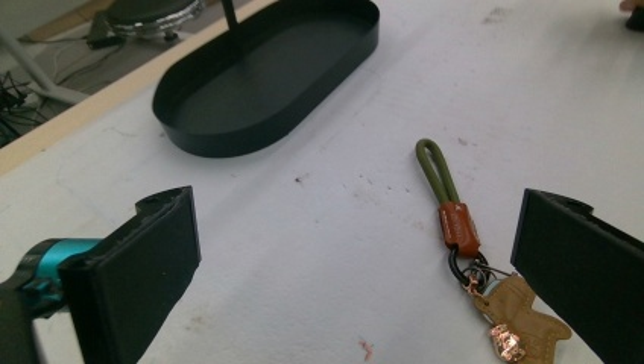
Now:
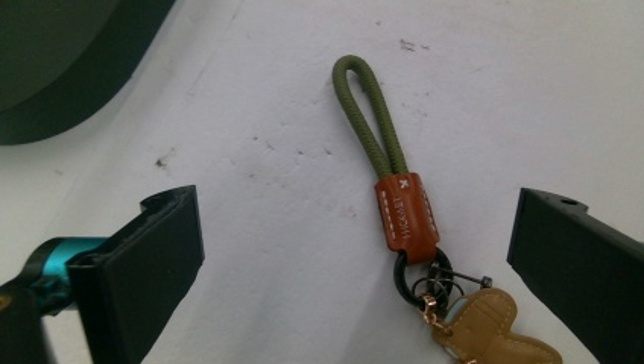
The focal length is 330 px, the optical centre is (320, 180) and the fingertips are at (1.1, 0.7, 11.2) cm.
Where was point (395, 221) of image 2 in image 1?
[451, 227]
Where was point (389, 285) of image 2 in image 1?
[444, 272]
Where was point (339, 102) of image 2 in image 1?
[418, 161]
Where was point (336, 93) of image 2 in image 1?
[417, 156]
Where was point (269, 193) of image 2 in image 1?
[366, 206]
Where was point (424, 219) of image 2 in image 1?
[471, 231]
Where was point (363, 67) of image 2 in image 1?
[434, 146]
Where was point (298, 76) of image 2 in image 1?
[392, 148]
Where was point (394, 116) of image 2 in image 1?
[452, 175]
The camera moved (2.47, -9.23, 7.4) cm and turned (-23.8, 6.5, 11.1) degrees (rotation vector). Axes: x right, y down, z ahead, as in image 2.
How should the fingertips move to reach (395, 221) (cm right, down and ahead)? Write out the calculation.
In image 1: (451, 227)
Lens distortion: small
Corrected for the turn = (451, 227) rotated by (23.8, -6.5, -11.1) degrees = (407, 66)
Shift in y = 66 − 221 = -155 px
Pixels from centre = 66 − 180 = -114 px
Depth = (focal length × move down − pixels from centre × move ahead) ÷ shift = (330 × (-9.23) − (-114) × 7.4) ÷ (-155) = (-3045.9 − (-843.6)) ÷ (-155) = -2202.3 ÷ (-155) = 14.2 cm
Right of the camera = (x − centre x) × depth ÷ focal length = (395 − 320) × 14.2 ÷ 330 = 3.2 cm
Down from the camera = (y − centre y) × depth ÷ focal length = (221 − 180) × 14.2 ÷ 330 = 1.8 cm
From the fingertips = (right, down, depth) − fingertips = (3.2, 1.8, 14.2) − (1.1, 0.7, 11.2) = (2.1, 1.1, 3.0) cm
Between the fingers? no
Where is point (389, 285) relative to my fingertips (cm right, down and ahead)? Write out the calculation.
In image 1: (444, 272)
Lens distortion: small
Corrected for the turn = (444, 272) rotated by (23.8, -6.5, -11.1) degrees = (403, 111)
Shift in y = 111 − 285 = -174 px
Pixels from centre = 111 − 180 = -69 px
Depth = (focal length × move down − pixels from centre × move ahead) ÷ shift = (330 × (-9.23) − (-69) × 7.4) ÷ (-174) = (-3045.9 − (-510.6)) ÷ (-174) = -2535.3 ÷ (-174) = 14.6 cm
Right of the camera = (x − centre x) × depth ÷ focal length = (389 − 320) × 14.6 ÷ 330 = 3.1 cm
Down from the camera = (y − centre y) × depth ÷ focal length = (285 − 180) × 14.6 ÷ 330 = 4.6 cm
From the fingertips = (right, down, depth) − fingertips = (3.1, 4.6, 14.6) − (1.1, 0.7, 11.2) = (2.0, 3.9, 3.4) cm
Between the fingers? no
